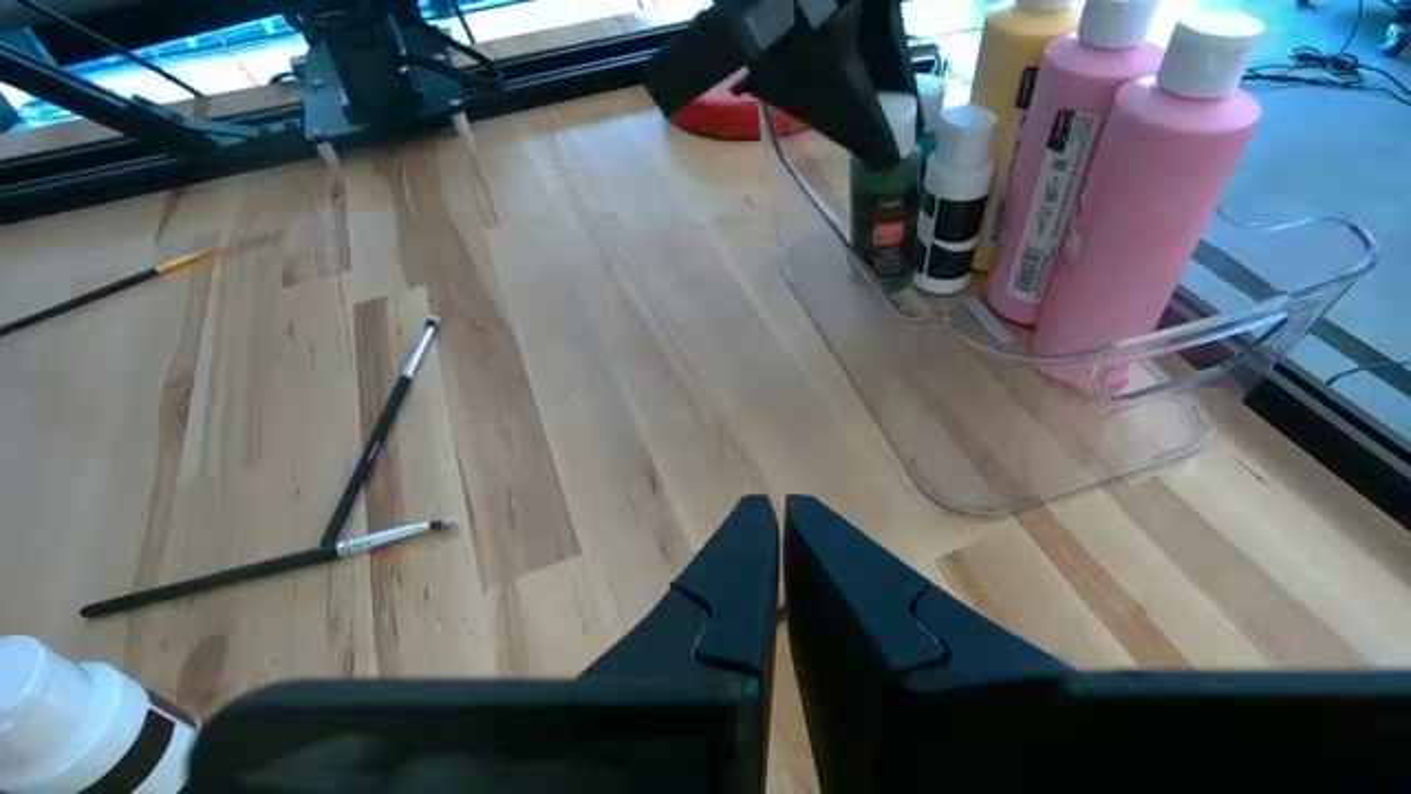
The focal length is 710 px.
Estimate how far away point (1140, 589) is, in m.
0.284
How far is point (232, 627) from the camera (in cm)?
29.4
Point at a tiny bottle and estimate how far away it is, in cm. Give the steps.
Position in the image: (962, 166)
Edge pixels: (934, 291), (974, 106)
Apparent span = √((974 − 934)² + (291 − 106)²) = 189 px
True span ≈ 10.2 cm
Distance = focal length × true span / apparent span = 710 × 10.2 / 189 = 38.3 cm
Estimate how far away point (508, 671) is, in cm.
27.5
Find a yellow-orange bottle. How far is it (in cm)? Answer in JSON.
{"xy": [1002, 47], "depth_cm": 34.0}
